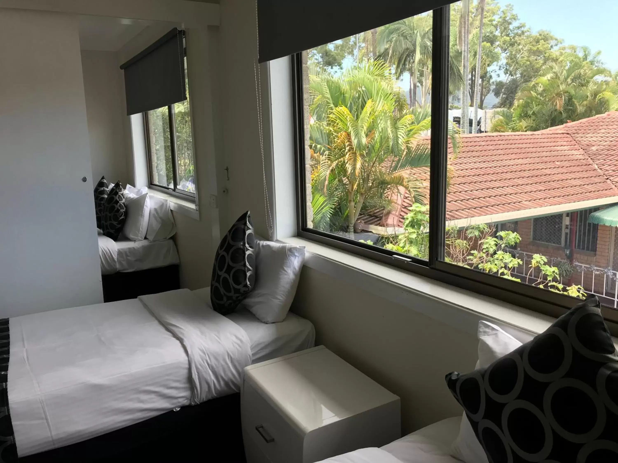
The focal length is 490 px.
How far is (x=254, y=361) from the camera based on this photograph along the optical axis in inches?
85.9

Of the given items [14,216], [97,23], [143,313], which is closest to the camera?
[143,313]

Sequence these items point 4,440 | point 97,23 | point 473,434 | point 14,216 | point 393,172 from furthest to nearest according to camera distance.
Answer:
point 97,23, point 14,216, point 393,172, point 4,440, point 473,434

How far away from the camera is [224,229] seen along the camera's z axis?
331 cm

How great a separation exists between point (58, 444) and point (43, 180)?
1.88 metres

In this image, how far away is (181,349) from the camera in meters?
2.03

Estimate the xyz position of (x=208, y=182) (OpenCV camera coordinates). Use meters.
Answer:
(-0.68, -0.34, 3.36)

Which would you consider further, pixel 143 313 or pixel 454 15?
pixel 143 313

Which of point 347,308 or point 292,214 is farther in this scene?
point 292,214

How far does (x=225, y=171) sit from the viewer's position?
3201 millimetres

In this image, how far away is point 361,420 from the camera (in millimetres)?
1667

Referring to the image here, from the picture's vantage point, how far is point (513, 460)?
1.07 meters

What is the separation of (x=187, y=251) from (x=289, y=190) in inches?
60.5

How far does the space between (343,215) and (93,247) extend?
1.80m

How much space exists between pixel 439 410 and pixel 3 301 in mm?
2680

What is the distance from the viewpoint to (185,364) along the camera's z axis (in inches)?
77.9

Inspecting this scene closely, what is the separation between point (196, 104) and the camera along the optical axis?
11.5 feet

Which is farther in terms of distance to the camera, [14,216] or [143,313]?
[14,216]

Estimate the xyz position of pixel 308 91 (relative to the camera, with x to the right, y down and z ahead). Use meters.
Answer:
(0.00, -0.74, 2.62)

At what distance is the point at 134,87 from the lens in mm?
4582

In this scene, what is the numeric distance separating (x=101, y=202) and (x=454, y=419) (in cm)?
384

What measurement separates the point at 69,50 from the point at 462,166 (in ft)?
8.40

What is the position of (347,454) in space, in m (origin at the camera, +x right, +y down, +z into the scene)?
(0.11, 0.65, 1.43)
